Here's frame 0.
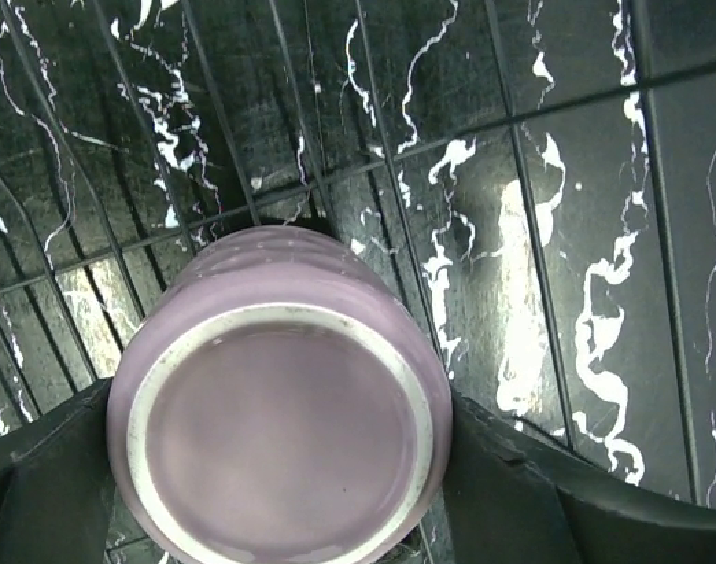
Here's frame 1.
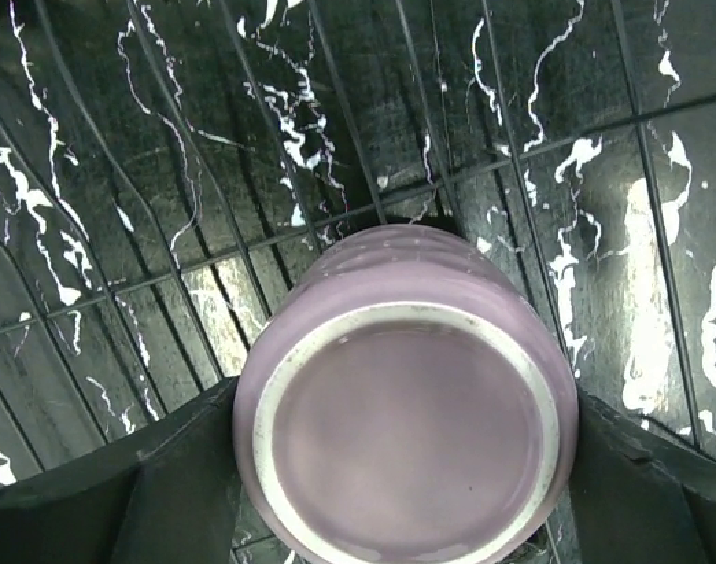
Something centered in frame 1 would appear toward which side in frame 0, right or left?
left
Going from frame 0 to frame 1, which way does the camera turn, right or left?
left
